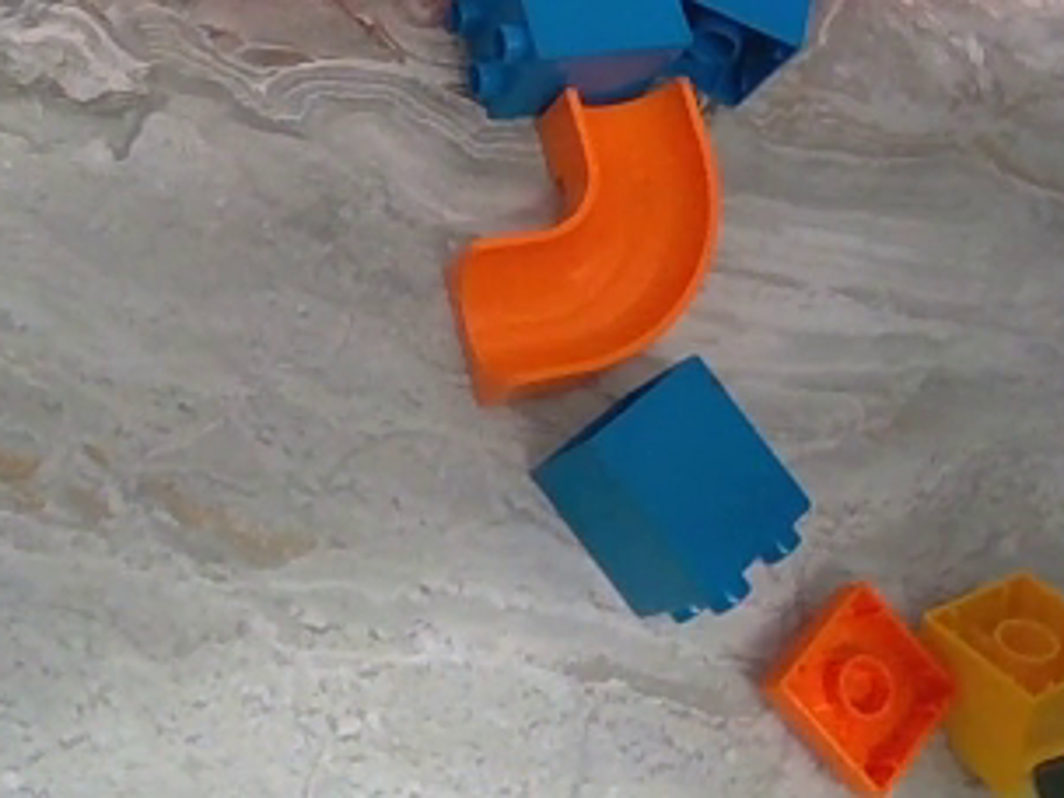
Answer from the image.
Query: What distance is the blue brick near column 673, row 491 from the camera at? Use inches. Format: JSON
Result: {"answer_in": 10}
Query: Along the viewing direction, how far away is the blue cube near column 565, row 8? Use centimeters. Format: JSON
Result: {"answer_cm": 29}
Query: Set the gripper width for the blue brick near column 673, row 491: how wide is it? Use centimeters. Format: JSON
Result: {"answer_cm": 4}
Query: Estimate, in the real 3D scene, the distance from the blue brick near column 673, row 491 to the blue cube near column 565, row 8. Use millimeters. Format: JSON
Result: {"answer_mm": 105}
